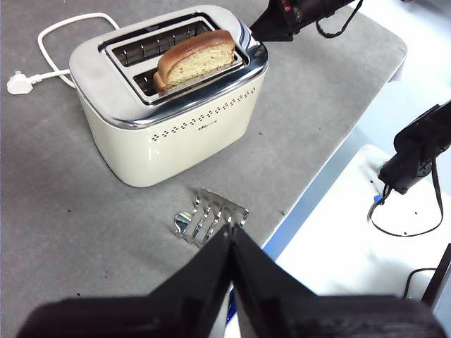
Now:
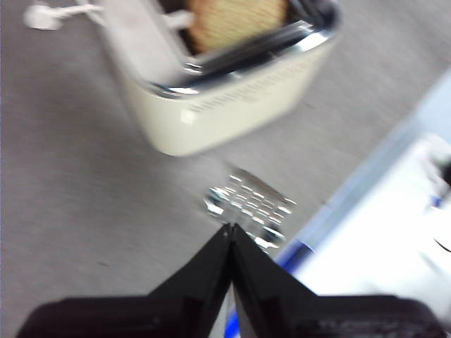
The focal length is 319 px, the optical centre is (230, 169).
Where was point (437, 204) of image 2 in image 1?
[380, 204]
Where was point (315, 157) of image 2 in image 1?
[269, 175]
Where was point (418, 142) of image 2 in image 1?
[356, 154]
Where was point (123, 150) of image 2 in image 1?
[95, 188]
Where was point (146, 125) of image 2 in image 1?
[114, 160]
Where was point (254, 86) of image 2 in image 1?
[203, 115]
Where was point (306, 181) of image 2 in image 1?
[264, 197]
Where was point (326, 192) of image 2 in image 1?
[283, 205]
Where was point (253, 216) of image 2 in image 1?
hidden
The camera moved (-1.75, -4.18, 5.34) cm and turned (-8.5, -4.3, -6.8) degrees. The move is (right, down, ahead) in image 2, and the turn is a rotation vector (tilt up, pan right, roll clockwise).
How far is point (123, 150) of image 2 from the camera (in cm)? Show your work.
Same point in image 1: (95, 188)
Lens distortion: small
Without the rotation = (95, 188) rotated by (8.5, 4.3, 6.8) degrees = (123, 126)
Parallax in y = 126 - 150 = -24 px
Pixels from centre = 126 - 169 = -43 px
Depth = (focal length * move down - pixels from centre * move ahead) / parallax = (319 * (-4.18) - (-43) * 5.34) / (-24) = (-1333.42 - (-229.62)) / (-24) = -1103.8 / (-24) = 46.0 cm
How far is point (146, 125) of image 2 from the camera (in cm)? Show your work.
Same point in image 1: (114, 160)
Lens distortion: small
Without the rotation = (114, 160) rotated by (8.5, 4.3, 6.8) degrees = (143, 101)
Parallax in y = 101 - 125 = -24 px
Pixels from centre = 101 - 169 = -68 px
Depth = (focal length * move down - pixels from centre * move ahead) / parallax = (319 * (-4.18) - (-68) * 5.34) / (-24) = (-1333.42 - (-363.12)) / (-24) = -970.3 / (-24) = 40.4 cm
